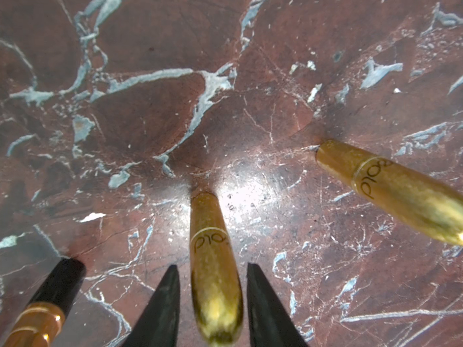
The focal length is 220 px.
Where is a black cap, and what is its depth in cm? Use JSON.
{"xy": [57, 291], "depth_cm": 11.6}
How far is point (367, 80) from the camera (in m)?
0.126
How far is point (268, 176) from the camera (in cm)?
13.5
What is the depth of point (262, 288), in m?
0.077
